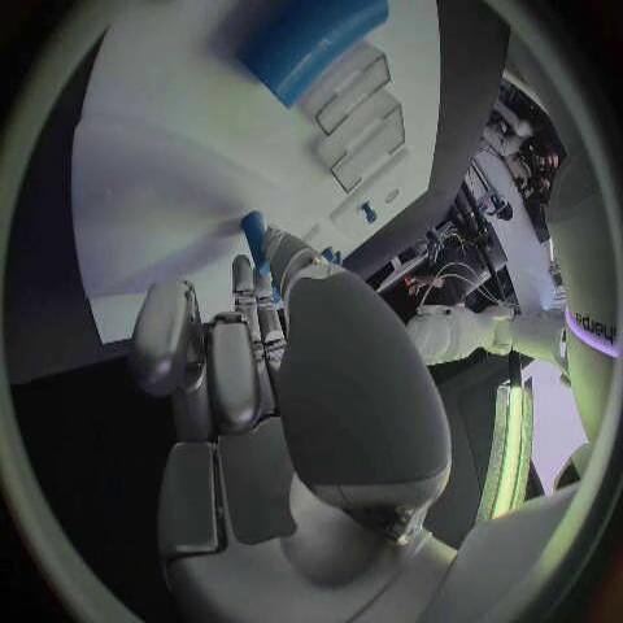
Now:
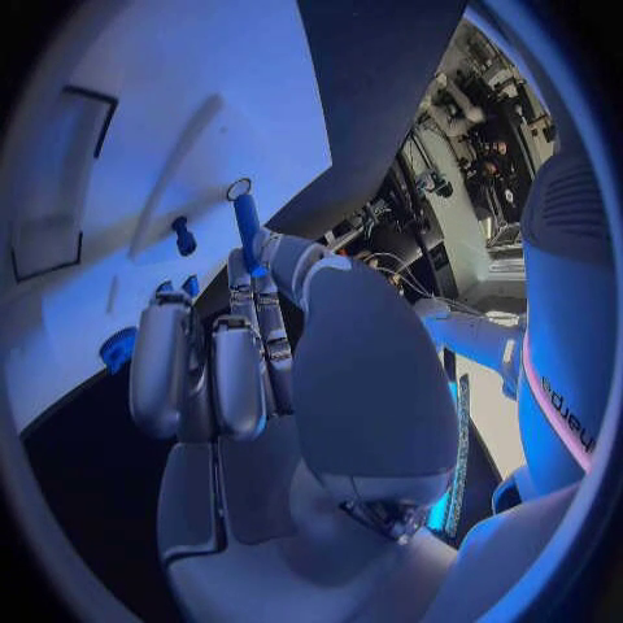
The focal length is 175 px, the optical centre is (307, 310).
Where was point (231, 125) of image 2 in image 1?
[402, 160]
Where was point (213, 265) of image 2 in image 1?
[347, 250]
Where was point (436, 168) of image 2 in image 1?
[495, 190]
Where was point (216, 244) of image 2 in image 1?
[360, 231]
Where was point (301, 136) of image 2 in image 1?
[420, 170]
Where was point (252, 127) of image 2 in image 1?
[407, 163]
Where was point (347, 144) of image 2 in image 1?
[437, 176]
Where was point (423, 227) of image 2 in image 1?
[488, 244]
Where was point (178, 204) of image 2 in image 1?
[371, 192]
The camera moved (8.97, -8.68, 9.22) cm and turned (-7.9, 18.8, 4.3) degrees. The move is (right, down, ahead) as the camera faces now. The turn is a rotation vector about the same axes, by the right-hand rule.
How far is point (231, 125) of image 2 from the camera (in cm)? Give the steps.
In image 1: (402, 160)
Lens distortion: too large to triangulate
Estimated depth: about 7.2 cm
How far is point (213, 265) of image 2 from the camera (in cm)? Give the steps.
In image 1: (347, 250)
Lens distortion: too large to triangulate
Estimated depth: about 21.6 cm
